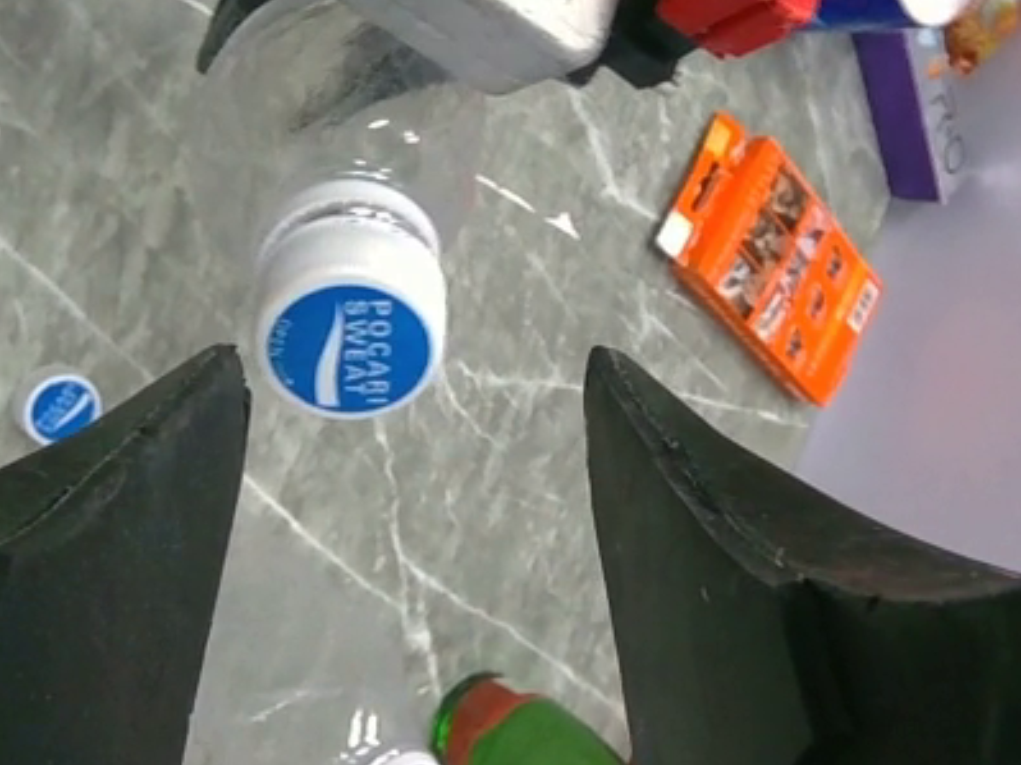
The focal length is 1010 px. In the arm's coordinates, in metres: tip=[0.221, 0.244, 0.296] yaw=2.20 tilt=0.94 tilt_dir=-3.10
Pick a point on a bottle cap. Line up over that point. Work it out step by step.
Bottle cap: pixel (351, 277)
Where the gripper would land: (390, 364)
Offset right in the picture ~ -0.006 m
Offset up in the picture ~ 0.013 m
Picture right, in the arm's axes = (cos(yaw), sin(yaw)) = (cos(2.20), sin(2.20)) = (-0.589, 0.808)
Picture up, in the arm's axes = (-sin(yaw), cos(yaw)) = (-0.808, -0.589)
Move = offset right * picture right + offset up * picture up = -0.006 * (-0.589, 0.808) + 0.013 * (-0.808, -0.589) = (-0.007, -0.013) m
Goal = tip + move = (0.221, 0.244) + (-0.007, -0.013) = (0.214, 0.231) m
Length of the move = sqrt((-0.007)**2 + (-0.013)**2) = 0.015 m
Lined up already (within 0.02 m)? 0.015 < 0.02, so yes
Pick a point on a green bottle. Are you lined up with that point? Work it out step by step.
Green bottle: pixel (525, 763)
Where the gripper would land: (390, 364)
Offset right in the picture ~ 0.216 m
Offset up in the picture ~ -0.283 m
Picture right, in the arm's axes = (cos(yaw), sin(yaw)) = (cos(2.20), sin(2.20)) = (-0.589, 0.808)
Picture up, in the arm's axes = (-sin(yaw), cos(yaw)) = (-0.808, -0.589)
Move = offset right * picture right + offset up * picture up = 0.216 * (-0.589, 0.808) + (-0.283) * (-0.808, -0.589) = (0.101, 0.341) m
Goal = tip + move = (0.221, 0.244) + (0.101, 0.341) = (0.322, 0.585) m
Length of the move = sqrt(0.101**2 + 0.341**2) = 0.356 m
Lined up (within 0.02 m)? 0.356 >= 0.02, so no
